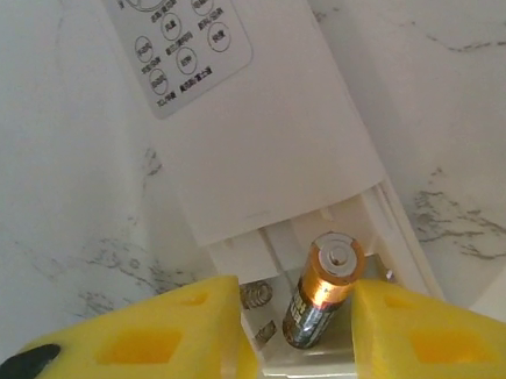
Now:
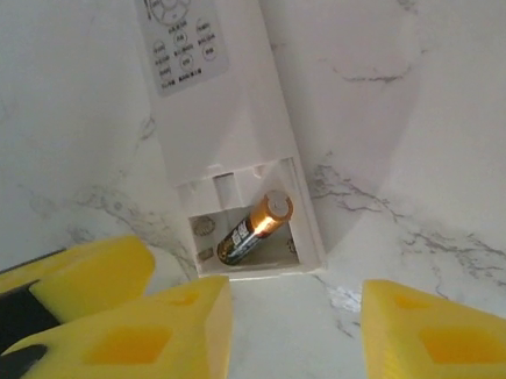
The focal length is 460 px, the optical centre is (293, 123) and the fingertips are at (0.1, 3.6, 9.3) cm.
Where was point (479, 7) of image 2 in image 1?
out of view
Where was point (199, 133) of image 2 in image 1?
[224, 164]
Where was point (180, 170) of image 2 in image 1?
[207, 219]
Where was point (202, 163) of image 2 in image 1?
[238, 207]
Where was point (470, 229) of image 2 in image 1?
out of view
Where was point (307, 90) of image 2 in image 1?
[385, 75]
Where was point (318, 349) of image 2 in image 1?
out of view
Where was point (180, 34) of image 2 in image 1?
[170, 20]
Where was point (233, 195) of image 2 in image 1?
[294, 251]
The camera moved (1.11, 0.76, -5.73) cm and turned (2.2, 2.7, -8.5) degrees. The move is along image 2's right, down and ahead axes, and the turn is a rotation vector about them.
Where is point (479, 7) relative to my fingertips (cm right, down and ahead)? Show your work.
In image 1: out of view, so can't triangulate
Depth by eye ≈ 12.3 cm
Right of the camera = (x − centre x) × depth / focal length = (479 − 293) × 12.3 / 460 = 5.0 cm
Down from the camera = (y − centre y) × depth / focal length = (7 − 123) × 12.3 / 460 = -3.1 cm
Offset = (right, down, depth) − fingertips = (5.0, -3.1, 12.3) − (0.1, 3.6, 9.3) = (4.9, -6.7, 3.0) cm
If I closed now, would that point be between the fingertips? no
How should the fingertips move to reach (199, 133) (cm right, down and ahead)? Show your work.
In image 1: (224, 164)
Lens distortion: small
With the camera's turn undone = (224, 164) rotated by (-2.2, -2.7, 8.5) degrees = (195, 170)
Parallax in y = 170 − 133 = 37 px
Pixels from centre = 170 − 123 = 47 px
Depth = (focal length × move down − pixels from centre × move ahead) / parallax = (460 × 0.76 − 47 × (-5.73)) / 37 = (349.6 − (-269.31)) / 37 = 618.91 / 37 = 16.7 cm
Right of the camera = (x − centre x) × depth / focal length = (199 − 293) × 16.7 / 460 = -3.4 cm
Down from the camera = (y − centre y) × depth / focal length = (133 − 123) × 16.7 / 460 = 0.4 cm
Offset = (right, down, depth) − fingertips = (-3.4, 0.4, 16.7) − (0.1, 3.6, 9.3) = (-3.5, -3.2, 7.4) cm
If I closed now, would that point be between the fingertips? no
